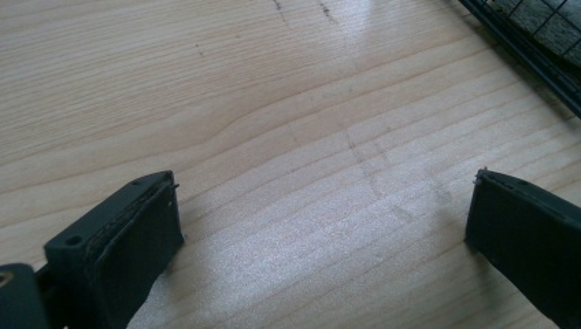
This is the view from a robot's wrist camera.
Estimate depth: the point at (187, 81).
5.1 inches

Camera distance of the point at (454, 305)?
3.5 inches

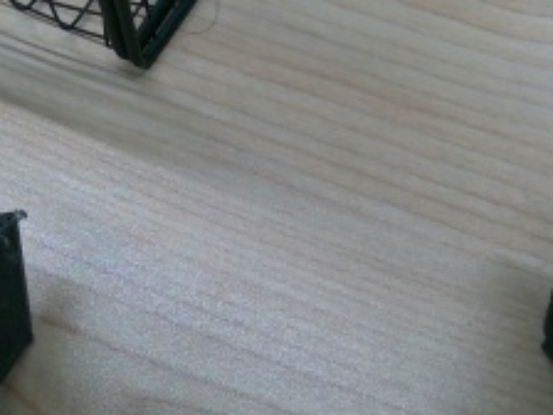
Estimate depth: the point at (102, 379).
3.6 inches

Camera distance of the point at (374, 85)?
4.8 inches

